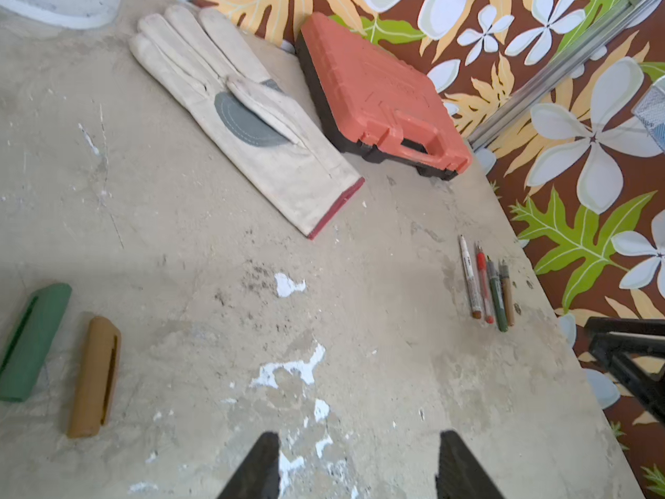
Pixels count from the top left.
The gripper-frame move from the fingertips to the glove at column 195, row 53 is 0.158 m left, 0.096 m up and 0.325 m forward.
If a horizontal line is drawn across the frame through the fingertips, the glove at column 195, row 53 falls above it.
